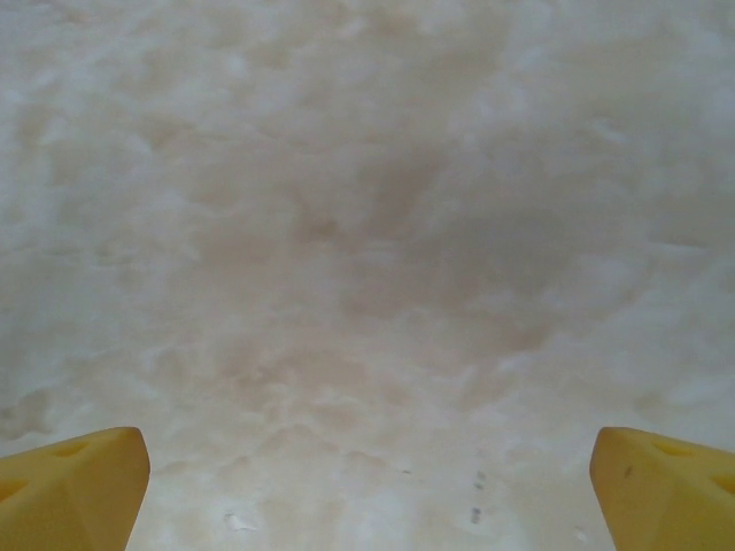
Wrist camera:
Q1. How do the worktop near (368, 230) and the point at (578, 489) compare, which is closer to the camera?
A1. point at (578, 489)

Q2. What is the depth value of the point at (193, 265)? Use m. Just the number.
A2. 0.265

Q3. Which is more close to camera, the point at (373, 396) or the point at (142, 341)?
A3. point at (373, 396)

